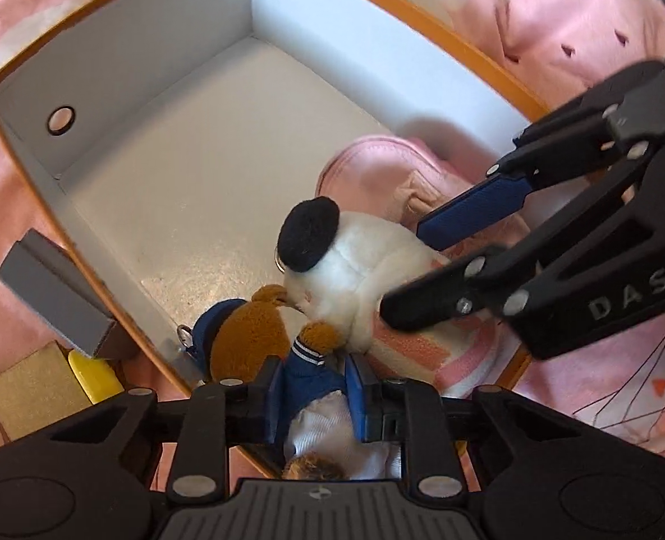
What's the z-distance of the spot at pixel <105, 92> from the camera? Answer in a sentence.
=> The distance between the lens and the spot at pixel <105, 92> is 23.2 cm.
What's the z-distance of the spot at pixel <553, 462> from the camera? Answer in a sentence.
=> The distance between the lens and the spot at pixel <553, 462> is 6.1 cm.
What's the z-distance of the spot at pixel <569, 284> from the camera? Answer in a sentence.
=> The distance between the lens and the spot at pixel <569, 284> is 8.3 cm.
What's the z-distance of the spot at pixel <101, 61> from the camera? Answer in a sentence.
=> The distance between the lens and the spot at pixel <101, 61> is 21.1 cm.
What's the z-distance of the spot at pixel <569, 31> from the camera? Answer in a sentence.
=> The distance between the lens and the spot at pixel <569, 31> is 26.2 cm.
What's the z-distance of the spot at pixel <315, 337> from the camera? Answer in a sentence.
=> The distance between the lens and the spot at pixel <315, 337> is 12.6 cm.
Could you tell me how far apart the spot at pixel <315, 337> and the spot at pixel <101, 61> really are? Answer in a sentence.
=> A string stretched from the spot at pixel <315, 337> to the spot at pixel <101, 61> would measure 22.4 cm.
